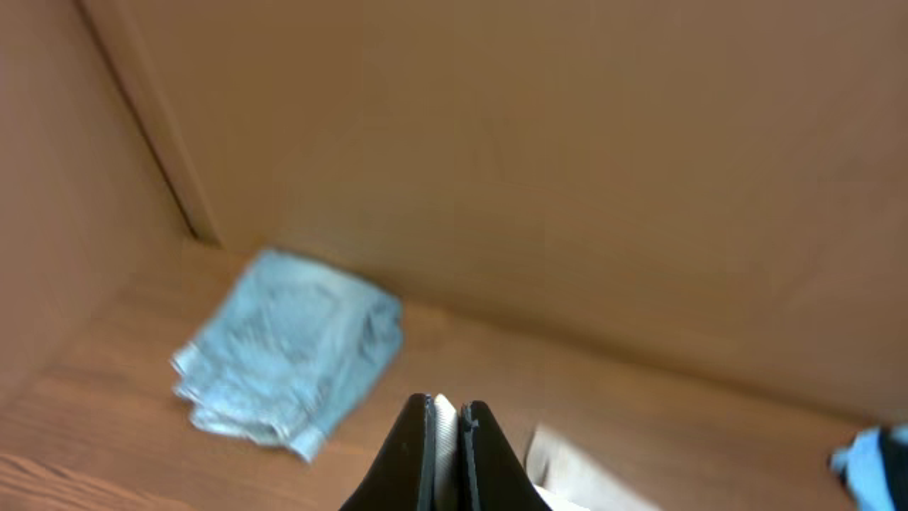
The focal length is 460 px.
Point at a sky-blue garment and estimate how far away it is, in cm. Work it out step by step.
Position in the image: (285, 359)
Edges: (221, 434), (352, 275)
Size in pixels = √((352 - 221)² + (434 - 275)²) = 206 px
True size ≈ 27.8 cm
Distance = focal length · true size / size in pixels = 460 · 27.8 / 206 = 62.1 cm
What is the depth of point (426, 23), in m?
0.423
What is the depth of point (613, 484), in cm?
62.3
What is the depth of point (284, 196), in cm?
65.6
